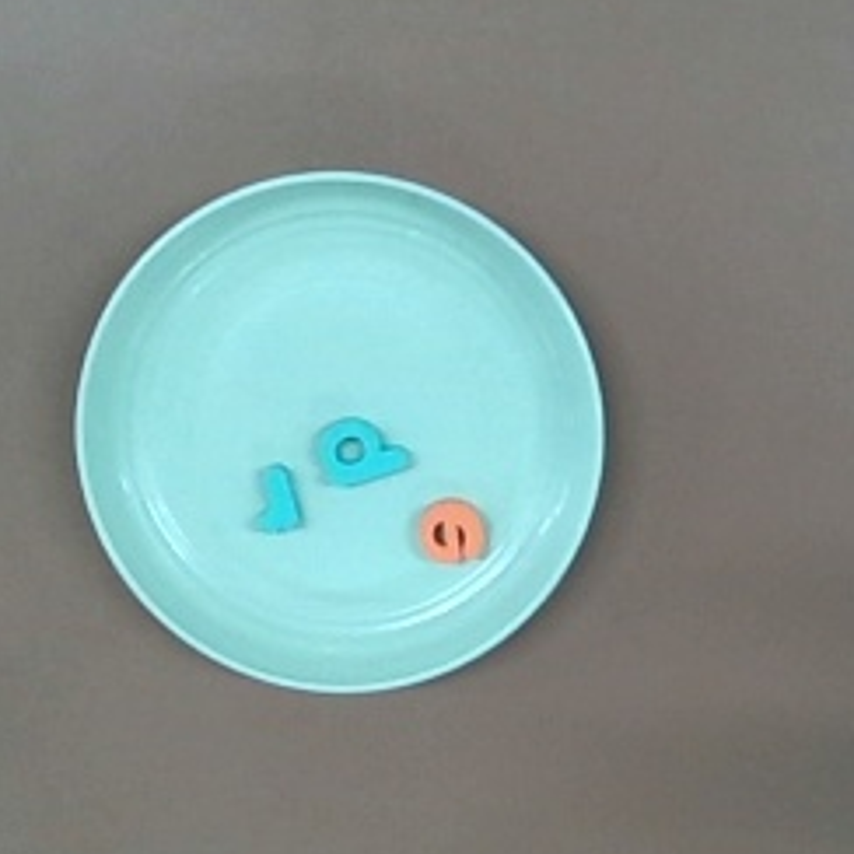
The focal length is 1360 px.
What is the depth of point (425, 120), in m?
0.512
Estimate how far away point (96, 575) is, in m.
0.545
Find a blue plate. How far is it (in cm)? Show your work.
Position in the image: (341, 435)
Endpoints: (78, 432), (603, 432)
Apparent size = 603 - 78 = 525 px
Real size ≈ 19.7 cm
Depth = focal length × real size / apparent size = 1360 × 19.7 / 525 = 51.0 cm
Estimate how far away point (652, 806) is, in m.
0.562
